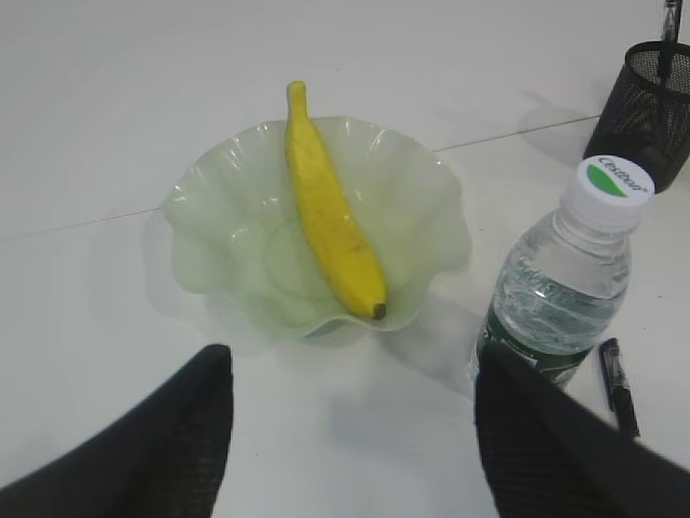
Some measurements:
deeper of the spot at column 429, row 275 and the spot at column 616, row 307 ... spot at column 429, row 275
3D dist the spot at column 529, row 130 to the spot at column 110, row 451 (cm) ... 52.3
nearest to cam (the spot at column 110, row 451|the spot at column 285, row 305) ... spot at column 110, row 451
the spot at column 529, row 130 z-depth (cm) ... 53.1
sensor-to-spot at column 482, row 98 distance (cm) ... 56.6
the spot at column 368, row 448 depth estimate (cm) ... 31.9
